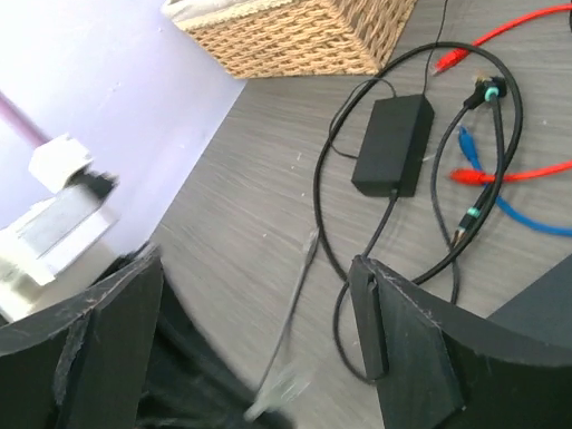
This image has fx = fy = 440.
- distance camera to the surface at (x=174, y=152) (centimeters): 81.6
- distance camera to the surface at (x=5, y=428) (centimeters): 6.1
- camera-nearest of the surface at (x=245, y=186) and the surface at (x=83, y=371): surface at (x=83, y=371)
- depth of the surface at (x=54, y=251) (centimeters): 16.5
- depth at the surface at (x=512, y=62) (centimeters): 44.8
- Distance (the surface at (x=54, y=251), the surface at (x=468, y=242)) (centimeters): 32.5
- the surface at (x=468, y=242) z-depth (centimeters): 37.8
